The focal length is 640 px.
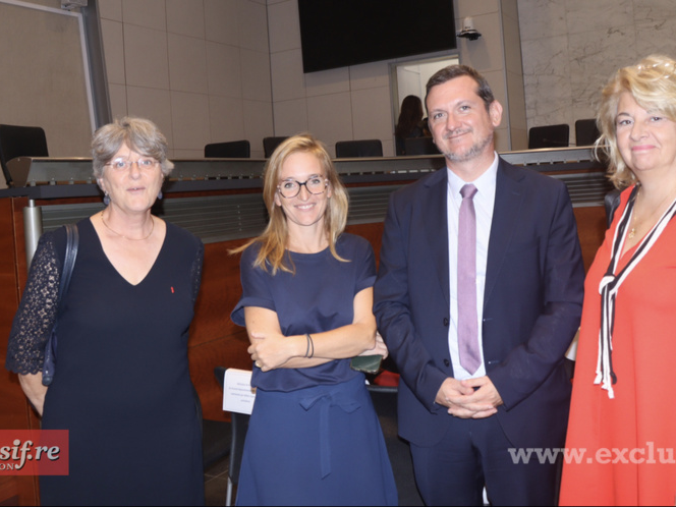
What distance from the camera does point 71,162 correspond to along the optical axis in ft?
9.93

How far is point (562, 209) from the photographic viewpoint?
193 cm

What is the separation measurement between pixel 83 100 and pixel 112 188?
637 centimetres

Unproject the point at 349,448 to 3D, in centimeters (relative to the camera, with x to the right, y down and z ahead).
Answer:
(3, 58, 191)

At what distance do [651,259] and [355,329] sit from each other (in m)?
0.83

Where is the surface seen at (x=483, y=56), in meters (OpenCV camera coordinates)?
(1.89, -2.57, 8.38)

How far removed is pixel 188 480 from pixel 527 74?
807cm

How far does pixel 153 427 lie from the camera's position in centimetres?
198

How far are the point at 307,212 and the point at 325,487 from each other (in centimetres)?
83

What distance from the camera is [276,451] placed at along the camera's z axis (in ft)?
6.20

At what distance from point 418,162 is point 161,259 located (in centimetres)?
352

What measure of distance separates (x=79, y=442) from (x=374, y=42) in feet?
26.7

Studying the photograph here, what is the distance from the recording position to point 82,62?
7754 mm

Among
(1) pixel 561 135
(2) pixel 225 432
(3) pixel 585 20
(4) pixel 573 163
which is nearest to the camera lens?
(2) pixel 225 432

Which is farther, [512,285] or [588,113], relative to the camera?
[588,113]

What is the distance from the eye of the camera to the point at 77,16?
7738 mm

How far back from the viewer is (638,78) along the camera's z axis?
5.57 ft

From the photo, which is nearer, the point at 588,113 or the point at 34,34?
the point at 34,34

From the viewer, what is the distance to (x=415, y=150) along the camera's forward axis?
562 centimetres

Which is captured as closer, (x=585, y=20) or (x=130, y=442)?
(x=130, y=442)

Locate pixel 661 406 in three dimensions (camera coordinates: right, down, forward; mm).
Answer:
(801, 380, 1599)

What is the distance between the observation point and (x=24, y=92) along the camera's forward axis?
23.1ft

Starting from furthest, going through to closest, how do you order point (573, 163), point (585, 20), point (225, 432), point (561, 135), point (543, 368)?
point (585, 20) → point (561, 135) → point (573, 163) → point (225, 432) → point (543, 368)
